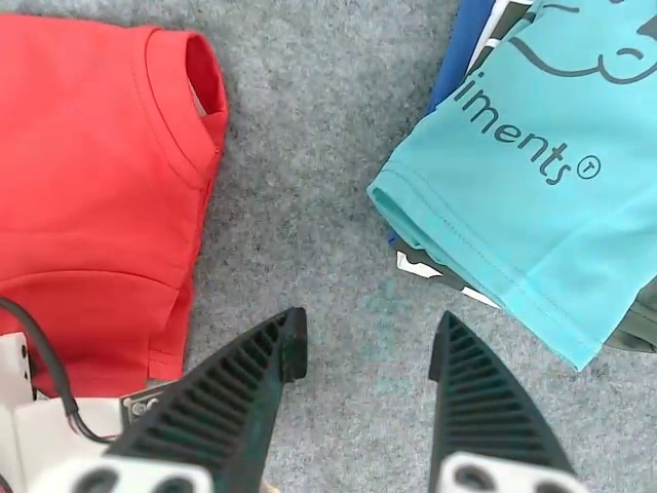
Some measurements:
the teal shirt near (535, 153)–the point at (404, 379) distance: 15.3 centimetres.
the teal shirt near (535, 153) depth (from camera): 22.4 centimetres.
Distance (the point at (27, 291), the point at (276, 207)): 13.0 centimetres.
farther from camera (the point at (304, 235) vs the point at (621, 299)): The point at (304, 235).
